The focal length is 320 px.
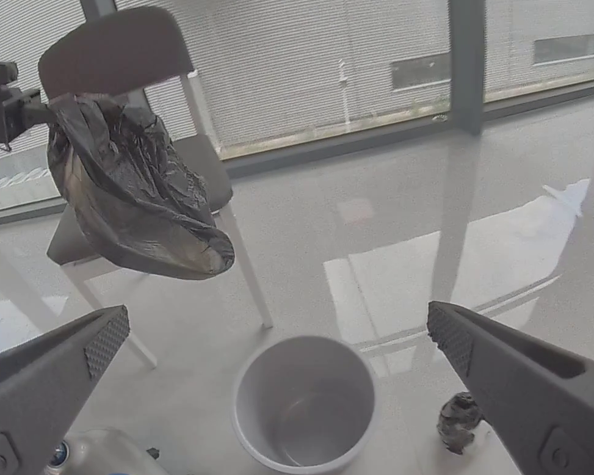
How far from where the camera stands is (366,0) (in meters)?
1.049

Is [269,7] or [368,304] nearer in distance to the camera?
[368,304]

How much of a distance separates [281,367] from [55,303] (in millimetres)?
911

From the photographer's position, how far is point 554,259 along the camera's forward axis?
79.6cm

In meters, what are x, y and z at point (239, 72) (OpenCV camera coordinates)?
(-0.239, -0.680, 1.183)

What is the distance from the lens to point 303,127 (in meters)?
1.397

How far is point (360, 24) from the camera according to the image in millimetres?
1113

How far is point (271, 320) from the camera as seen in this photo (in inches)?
33.28

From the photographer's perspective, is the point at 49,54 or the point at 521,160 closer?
the point at 49,54

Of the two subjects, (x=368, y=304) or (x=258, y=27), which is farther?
(x=258, y=27)

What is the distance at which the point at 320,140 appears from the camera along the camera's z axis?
56.41 inches

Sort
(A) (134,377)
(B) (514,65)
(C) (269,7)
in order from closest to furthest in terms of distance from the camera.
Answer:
(A) (134,377) < (C) (269,7) < (B) (514,65)

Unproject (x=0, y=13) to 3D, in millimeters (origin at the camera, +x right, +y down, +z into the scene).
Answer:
(-1263, -853, 767)

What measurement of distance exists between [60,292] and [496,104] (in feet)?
7.020

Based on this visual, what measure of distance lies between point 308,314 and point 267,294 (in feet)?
0.466

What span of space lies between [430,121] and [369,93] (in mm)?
340

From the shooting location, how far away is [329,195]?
1232 mm

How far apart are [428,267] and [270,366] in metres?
0.548

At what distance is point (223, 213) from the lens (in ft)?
1.946

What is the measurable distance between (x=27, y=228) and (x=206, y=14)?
4.675ft

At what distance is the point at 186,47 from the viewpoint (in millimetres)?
662

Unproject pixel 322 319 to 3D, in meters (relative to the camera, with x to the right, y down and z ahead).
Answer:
(0.067, 0.215, 0.848)

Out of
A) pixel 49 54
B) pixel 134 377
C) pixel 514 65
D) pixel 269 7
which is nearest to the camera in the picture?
pixel 49 54
